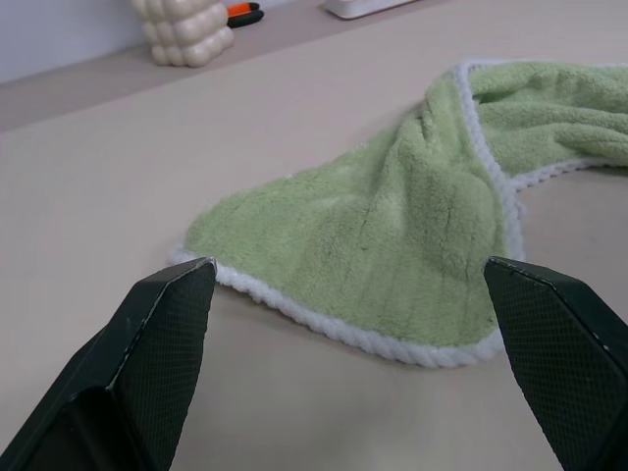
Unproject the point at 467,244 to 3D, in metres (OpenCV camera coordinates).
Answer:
(0.077, 0.004, 0.194)

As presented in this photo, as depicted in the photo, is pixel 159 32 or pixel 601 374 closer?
pixel 601 374

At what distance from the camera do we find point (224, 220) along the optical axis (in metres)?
0.222

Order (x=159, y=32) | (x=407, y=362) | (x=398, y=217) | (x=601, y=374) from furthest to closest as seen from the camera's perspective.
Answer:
1. (x=159, y=32)
2. (x=398, y=217)
3. (x=407, y=362)
4. (x=601, y=374)

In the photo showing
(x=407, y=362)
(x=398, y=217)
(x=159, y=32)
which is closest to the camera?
(x=407, y=362)

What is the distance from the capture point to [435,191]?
0.208 meters

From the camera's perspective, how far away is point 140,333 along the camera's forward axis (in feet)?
0.206

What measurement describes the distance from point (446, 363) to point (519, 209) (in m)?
0.104

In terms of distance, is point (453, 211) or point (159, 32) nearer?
point (453, 211)

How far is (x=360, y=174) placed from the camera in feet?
0.828

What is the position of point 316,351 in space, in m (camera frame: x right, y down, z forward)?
(0.001, 0.050, 0.170)

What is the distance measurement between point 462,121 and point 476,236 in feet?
0.291

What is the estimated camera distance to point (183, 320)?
8.0cm

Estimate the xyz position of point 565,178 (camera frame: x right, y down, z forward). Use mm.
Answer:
(149, -35, 229)

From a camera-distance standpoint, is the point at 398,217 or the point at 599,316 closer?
the point at 599,316

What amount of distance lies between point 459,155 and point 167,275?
19.8 centimetres

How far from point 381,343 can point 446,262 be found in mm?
55

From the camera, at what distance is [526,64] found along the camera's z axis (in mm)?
285

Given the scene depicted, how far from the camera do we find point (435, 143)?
0.233 metres

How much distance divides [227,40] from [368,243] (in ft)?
1.370

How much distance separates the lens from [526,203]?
0.712 ft

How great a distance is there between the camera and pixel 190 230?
0.227 meters
